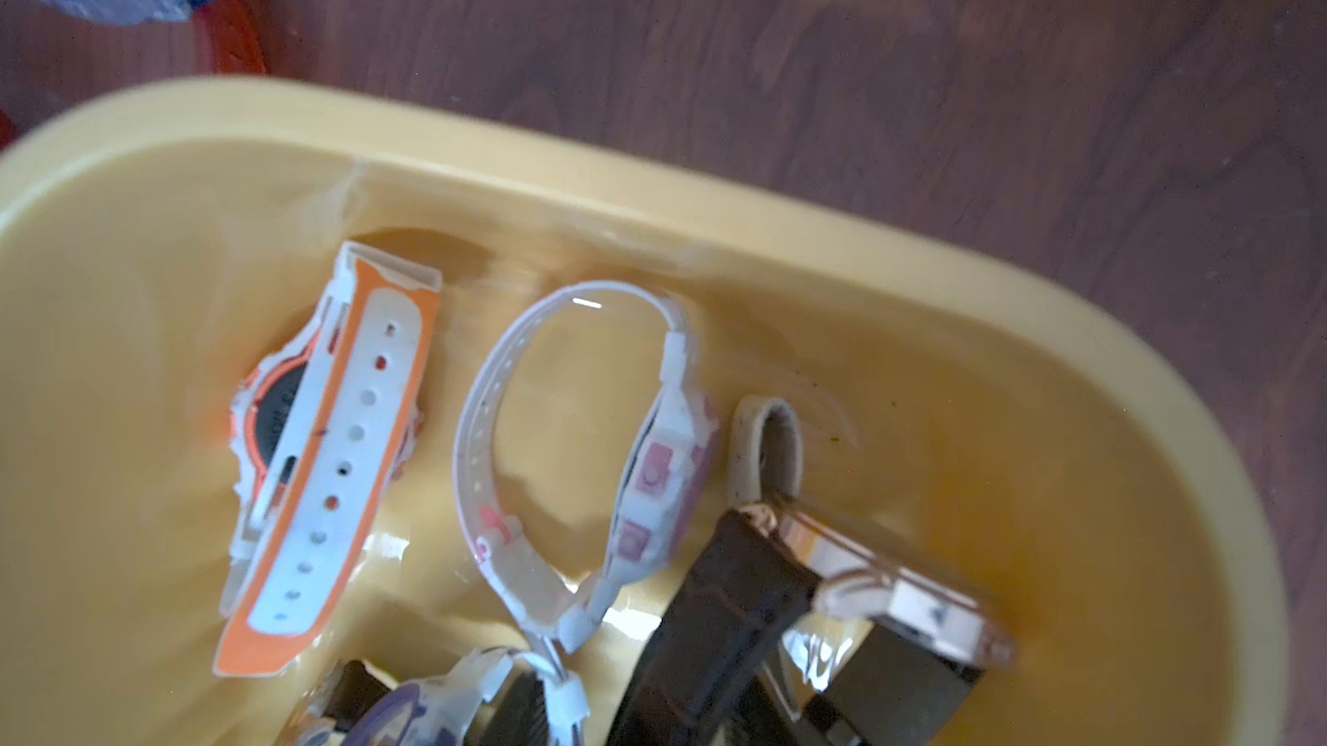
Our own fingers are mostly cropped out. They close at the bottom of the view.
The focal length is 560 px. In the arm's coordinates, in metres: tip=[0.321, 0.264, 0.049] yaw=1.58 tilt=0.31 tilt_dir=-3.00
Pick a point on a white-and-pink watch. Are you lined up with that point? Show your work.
White-and-pink watch: at (651, 478)
Where the gripper would land: (648, 710)
Error right in the picture ≈ 0.000 m
Error up in the picture ≈ 0.036 m
Picture right, in the arm's axes = (cos(yaw), sin(yaw)) = (cos(1.58), sin(1.58)) = (-0.009, 1.000)
Picture up, in the arm's axes = (-sin(yaw), cos(yaw)) = (-1.000, -0.009)
Move = error right × picture right + error up × picture up = 0.000 × (-0.009, 1.000) + 0.036 × (-1.000, -0.009) = (-0.036, 0.000) m
Target = tip + move = (0.321, 0.264) + (-0.036, 0.000) = (0.285, 0.264) m
Length of the move = √((-0.036)² + 0.000²) = 0.036 m
Lined up (within 0.02 m)? 0.036 ≥ 0.02, so no
